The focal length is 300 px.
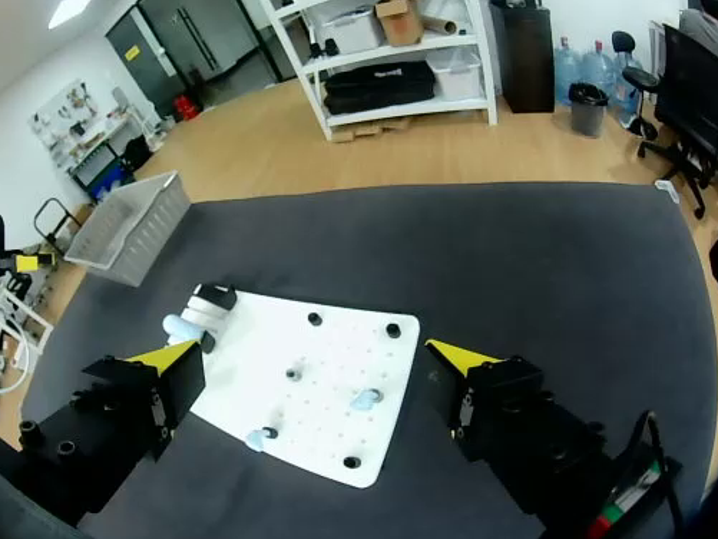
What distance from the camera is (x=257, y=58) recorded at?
10.006 feet

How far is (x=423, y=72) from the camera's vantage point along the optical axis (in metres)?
1.568

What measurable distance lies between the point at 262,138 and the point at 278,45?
164.9 centimetres

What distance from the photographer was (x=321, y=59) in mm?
1508

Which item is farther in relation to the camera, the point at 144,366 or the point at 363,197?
the point at 363,197

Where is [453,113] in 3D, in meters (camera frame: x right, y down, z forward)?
(0.665, -1.022, 1.784)

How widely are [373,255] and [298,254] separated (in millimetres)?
97

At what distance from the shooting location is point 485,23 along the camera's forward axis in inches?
55.71

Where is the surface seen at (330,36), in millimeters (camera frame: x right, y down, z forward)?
(-153, -1596, 1636)

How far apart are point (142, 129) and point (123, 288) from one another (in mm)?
4746

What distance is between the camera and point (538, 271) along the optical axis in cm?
26.6

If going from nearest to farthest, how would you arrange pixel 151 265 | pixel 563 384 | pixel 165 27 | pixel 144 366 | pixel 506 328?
pixel 144 366 < pixel 563 384 < pixel 506 328 < pixel 151 265 < pixel 165 27

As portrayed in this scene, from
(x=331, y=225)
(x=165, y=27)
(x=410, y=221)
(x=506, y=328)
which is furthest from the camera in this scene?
(x=165, y=27)

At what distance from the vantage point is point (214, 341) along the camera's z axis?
12.06 inches

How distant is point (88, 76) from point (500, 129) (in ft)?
18.042

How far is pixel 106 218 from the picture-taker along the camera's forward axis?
584mm

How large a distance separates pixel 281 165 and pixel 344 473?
2.095 meters

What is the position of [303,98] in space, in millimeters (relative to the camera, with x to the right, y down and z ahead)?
(-540, -1744, 2708)

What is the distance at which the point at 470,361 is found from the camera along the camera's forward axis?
0.289ft

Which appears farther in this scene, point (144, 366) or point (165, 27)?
point (165, 27)

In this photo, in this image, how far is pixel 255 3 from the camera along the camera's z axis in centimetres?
234.1

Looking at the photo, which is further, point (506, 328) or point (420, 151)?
point (420, 151)

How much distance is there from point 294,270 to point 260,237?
0.317ft
